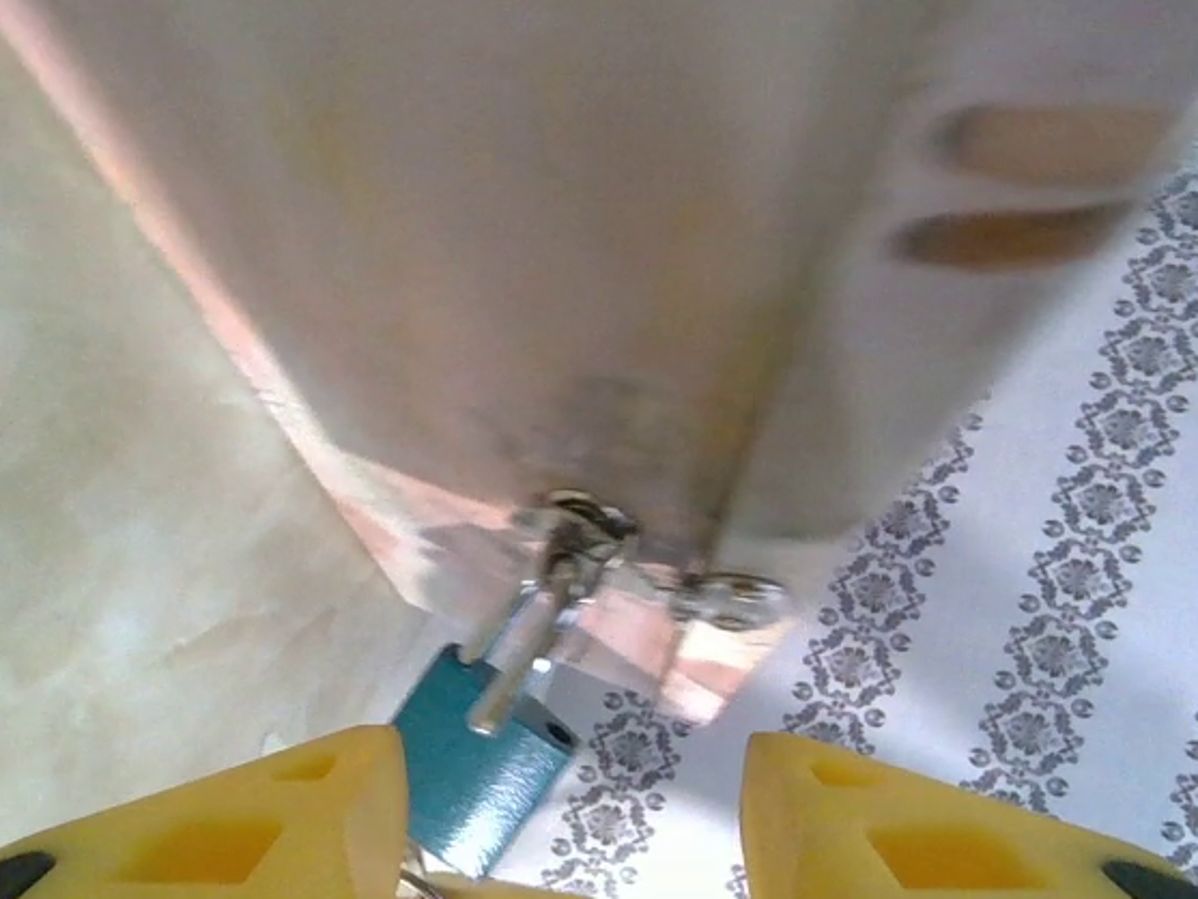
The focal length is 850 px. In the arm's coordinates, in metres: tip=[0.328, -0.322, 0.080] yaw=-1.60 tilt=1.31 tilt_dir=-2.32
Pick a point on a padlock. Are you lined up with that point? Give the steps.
Padlock: at (478, 775)
Spot straight below the gripper: (81, 579)
Error right in the image ≈ -0.003 m
Error up in the image ≈ -0.028 m
Image right, in the arm's axes = (cos(yaw), sin(yaw)) = (cos(-1.60), sin(-1.60)) = (-0.029, -1.000)
Image up, in the arm's axes = (-sin(yaw), cos(yaw)) = (1.000, -0.029)
Move = error right · image right + error up · image up = -0.003 · (-0.029, -1.000) + (-0.028) · (1.000, -0.029) = (-0.028, 0.004) m
New position = tip + move = (0.328, -0.322) + (-0.028, 0.004) = (0.300, -0.318) m
Length of the move = √((-0.028)² + 0.004²) = 0.028 m
Lined up (within 0.02 m)? 0.028 ≥ 0.02, so no
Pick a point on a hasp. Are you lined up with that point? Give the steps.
Hasp: at (579, 536)
Spot straight below the gripper: (81, 579)
Error right in the image ≈ 0.028 m
Error up in the image ≈ -0.006 m (as if seen from straight overhead; perspective puts the point's pixel above the landing spot)
Image right, in the arm's axes = (cos(yaw), sin(yaw)) = (cos(-1.60), sin(-1.60)) = (-0.029, -1.000)
Image up, in the arm's axes = (-sin(yaw), cos(yaw)) = (1.000, -0.029)
Move = error right · image right + error up · image up = 0.028 · (-0.029, -1.000) + (-0.006) · (1.000, -0.029) = (-0.007, -0.028) m
New position = tip + move = (0.328, -0.322) + (-0.007, -0.028) = (0.321, -0.350) m
Length of the move = √((-0.007)² + (-0.028)²) = 0.029 m
Lined up (within 0.02 m)? 0.029 ≥ 0.02, so no
